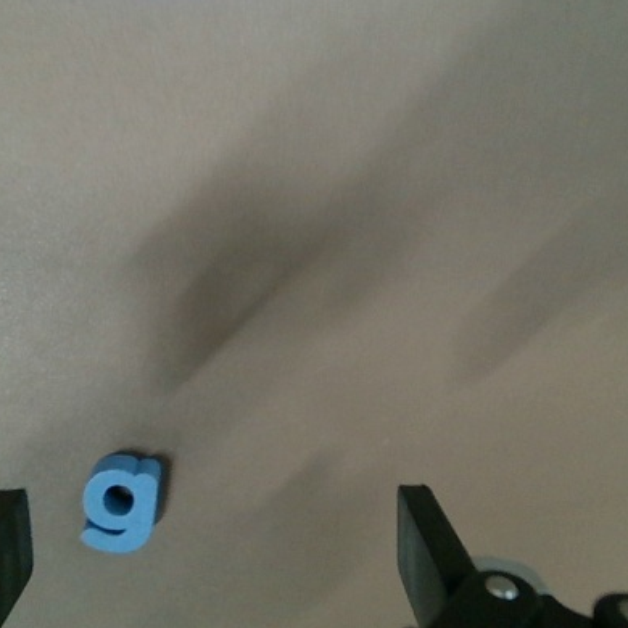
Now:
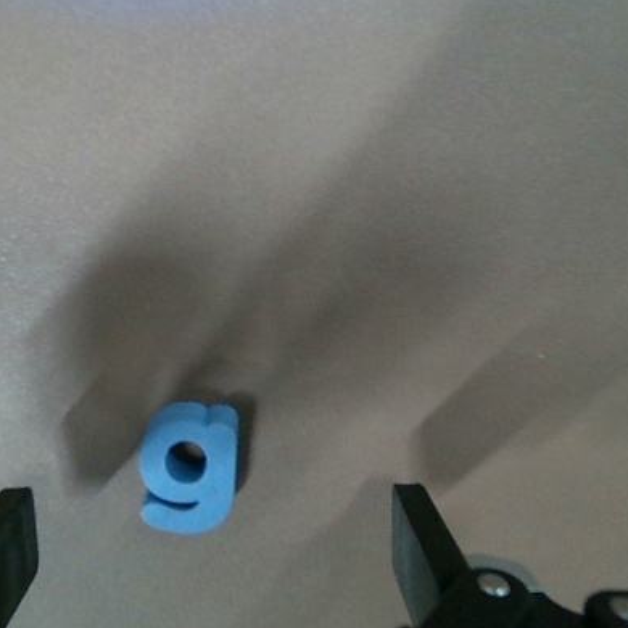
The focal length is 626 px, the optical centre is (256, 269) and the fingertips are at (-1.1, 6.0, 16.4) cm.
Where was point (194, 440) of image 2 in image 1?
[125, 484]
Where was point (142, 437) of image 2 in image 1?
[87, 477]
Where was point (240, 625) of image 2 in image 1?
[151, 623]
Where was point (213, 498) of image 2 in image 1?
[137, 528]
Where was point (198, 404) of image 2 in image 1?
[132, 457]
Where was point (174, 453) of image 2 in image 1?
[110, 492]
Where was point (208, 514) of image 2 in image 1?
[132, 539]
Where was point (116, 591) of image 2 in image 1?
[56, 592]
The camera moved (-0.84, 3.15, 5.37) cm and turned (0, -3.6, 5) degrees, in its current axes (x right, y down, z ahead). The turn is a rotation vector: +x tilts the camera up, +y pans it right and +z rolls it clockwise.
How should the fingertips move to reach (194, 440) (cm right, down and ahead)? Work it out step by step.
In image 1: (125, 484)
Lens distortion: small
With the camera's turn undone = (125, 484) rotated by (0, 3.6, -5) degrees = (184, 491)
Parallax in y = 491 - 440 = 51 px
Pixels from centre = 491 - 269 = 222 px
Depth = (focal length * move down - pixels from centre * move ahead) / parallax = (626 * 3.15 - 222 * 5.37) / 51 = (1971.9 - 1192.14) / 51 = 779.76 / 51 = 15.3 cm
Right of the camera = (x - centre x) * depth / focal length = (194 - 256) * 15.3 / 626 = -1.5 cm
Down from the camera = (y - centre y) * depth / focal length = (440 - 269) * 15.3 / 626 = 4.2 cm
Offset = (right, down, depth) - fingertips = (-1.5, 4.2, 15.3) - (-1.1, 6.0, 16.4) = (-0.4, -1.8, -1.1) cm
Between the fingers? no
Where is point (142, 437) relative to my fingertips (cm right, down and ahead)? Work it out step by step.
In image 1: (87, 477)
Lens distortion: small
With the camera's turn undone = (87, 477) rotated by (0, 3.6, -5) degrees = (147, 486)
Parallax in y = 486 - 437 = 49 px
Pixels from centre = 486 - 269 = 217 px
Depth = (focal length * move down - pixels from centre * move ahead) / parallax = (626 * 3.15 - 217 * 5.37) / 49 = (1971.9 - 1165.29) / 49 = 806.61 / 49 = 16.5 cm
Right of the camera = (x - centre x) * depth / focal length = (142 - 256) * 16.5 / 626 = -3.0 cm
Down from the camera = (y - centre y) * depth / focal length = (437 - 269) * 16.5 / 626 = 4.4 cm
Offset = (right, down, depth) - fingertips = (-3.0, 4.4, 16.5) - (-1.1, 6.0, 16.4) = (-1.9, -1.6, 0.1) cm
Between the fingers? maybe
